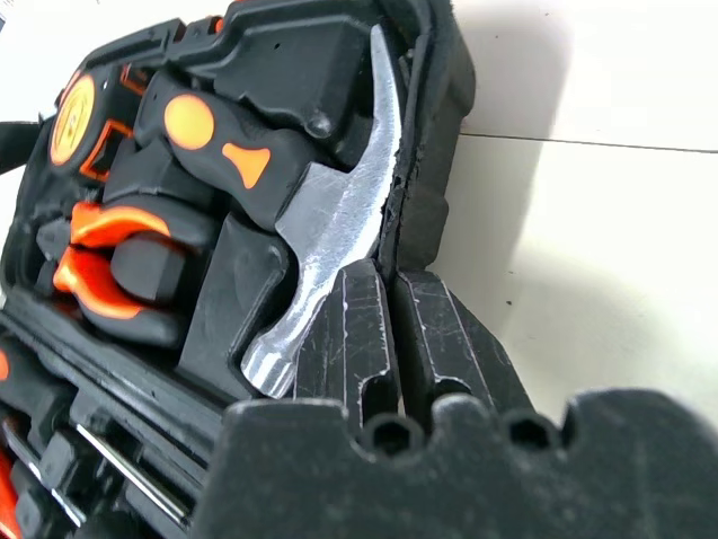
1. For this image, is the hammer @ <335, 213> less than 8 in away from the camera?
Yes
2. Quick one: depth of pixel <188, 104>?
6.3 in
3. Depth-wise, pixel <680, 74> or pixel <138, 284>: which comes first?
Pixel <680, 74>
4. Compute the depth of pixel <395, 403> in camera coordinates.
2.5 in
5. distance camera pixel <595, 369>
4.1 in
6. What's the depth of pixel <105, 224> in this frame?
6.7 in
